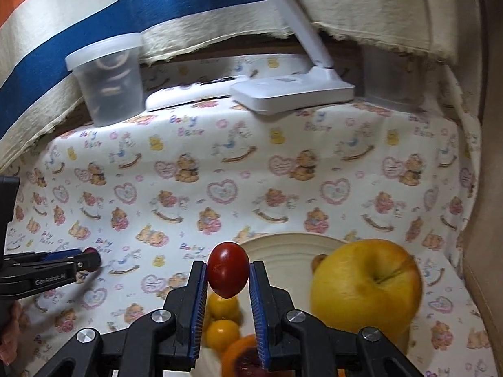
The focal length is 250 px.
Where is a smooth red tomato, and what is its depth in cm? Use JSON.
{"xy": [228, 269], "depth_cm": 11.8}
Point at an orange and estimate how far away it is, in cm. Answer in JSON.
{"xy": [248, 373], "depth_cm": 11.4}
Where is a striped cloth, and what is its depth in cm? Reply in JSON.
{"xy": [64, 23], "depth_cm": 21.8}
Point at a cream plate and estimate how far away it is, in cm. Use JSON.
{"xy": [285, 250], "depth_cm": 25.7}
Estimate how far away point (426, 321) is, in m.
0.170
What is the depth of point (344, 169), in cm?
25.6
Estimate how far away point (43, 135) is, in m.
0.289
